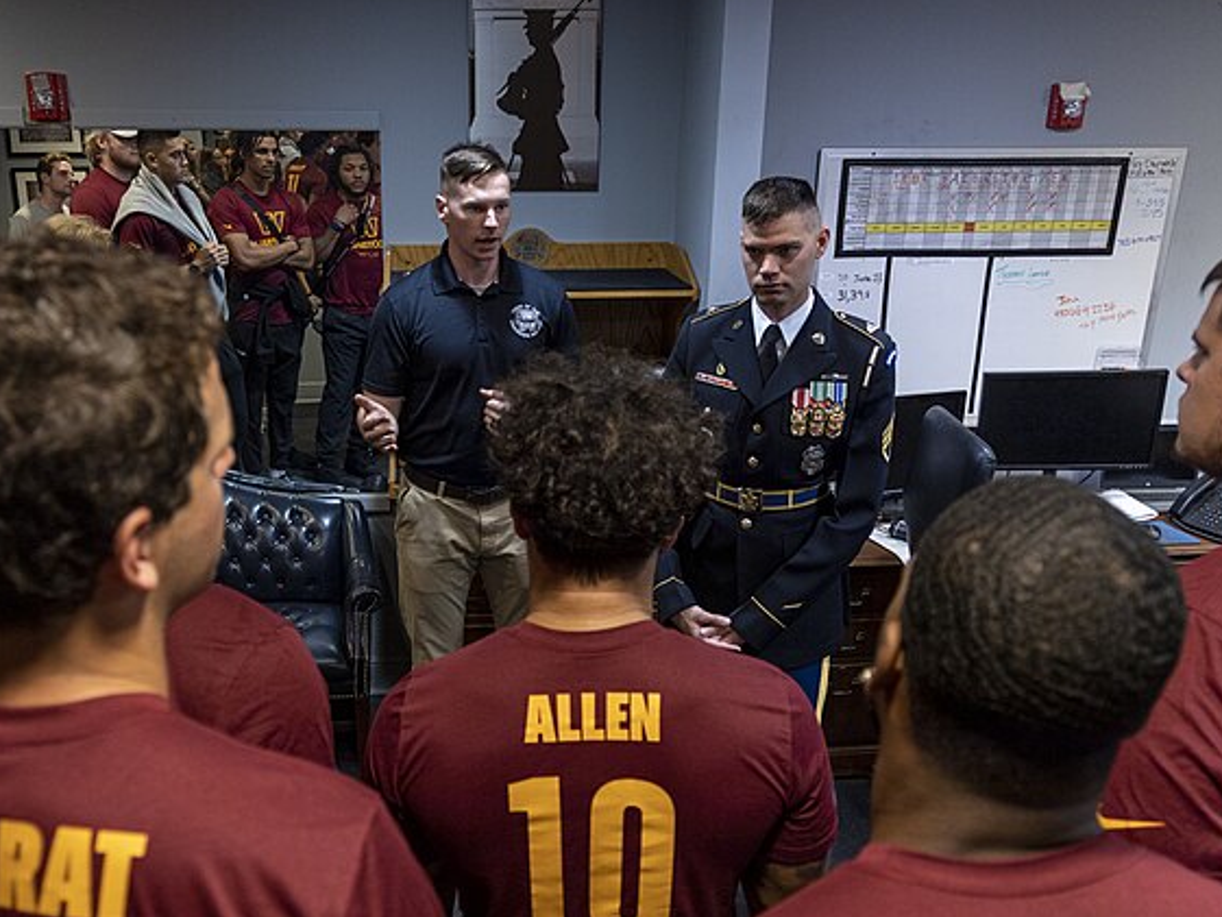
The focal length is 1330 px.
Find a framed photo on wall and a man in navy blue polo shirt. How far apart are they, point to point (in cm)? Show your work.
Framed photo on wall: at (536, 79), depth ≈ 404.3 cm
Man in navy blue polo shirt: at (458, 401), depth ≈ 291.1 cm
Difference across the image ≈ 110.6 cm
Depth difference = 404.3 - 291.1 = 113.2 cm
Distance = √(difference across the image² + depth difference²) = √(110.6² + 113.2²) = 158.3 cm
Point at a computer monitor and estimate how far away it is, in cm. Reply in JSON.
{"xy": [1072, 419], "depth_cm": 344.4}
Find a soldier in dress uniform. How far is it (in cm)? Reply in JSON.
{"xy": [783, 451], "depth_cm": 257.5}
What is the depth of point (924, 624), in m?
1.16
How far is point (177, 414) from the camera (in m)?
1.15
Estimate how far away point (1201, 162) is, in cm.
385.8
